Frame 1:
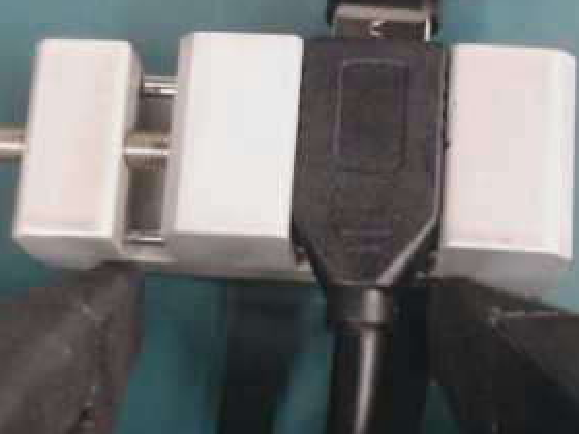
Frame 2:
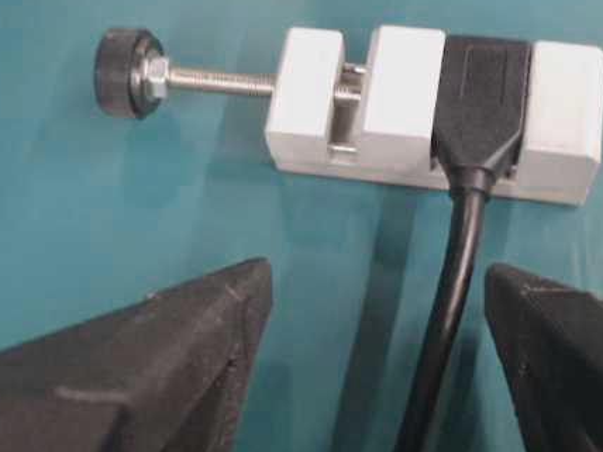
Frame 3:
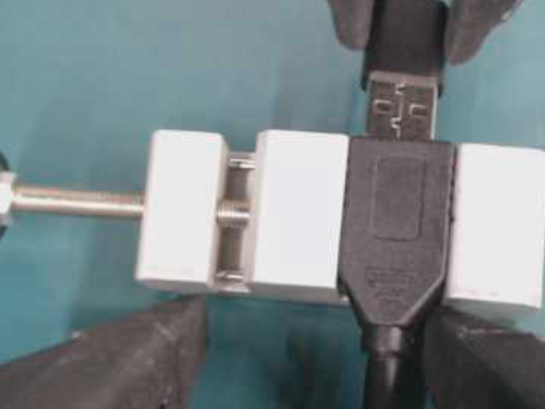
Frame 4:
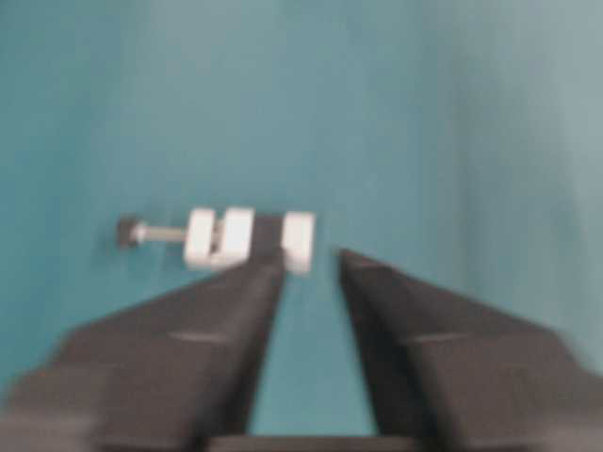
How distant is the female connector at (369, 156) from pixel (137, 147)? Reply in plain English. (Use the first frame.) That's roughly 2.9 centimetres.
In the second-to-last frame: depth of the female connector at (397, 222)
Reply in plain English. The camera is 15.9 centimetres from the female connector at (397, 222).
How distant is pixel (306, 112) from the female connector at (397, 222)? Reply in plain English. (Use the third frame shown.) 4.3 centimetres
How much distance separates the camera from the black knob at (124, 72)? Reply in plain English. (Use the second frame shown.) Depth: 18.4 centimetres.
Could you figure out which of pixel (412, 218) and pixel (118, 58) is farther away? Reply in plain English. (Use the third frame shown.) Pixel (118, 58) is further.
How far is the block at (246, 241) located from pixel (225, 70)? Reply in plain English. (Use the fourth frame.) approx 13.0 centimetres
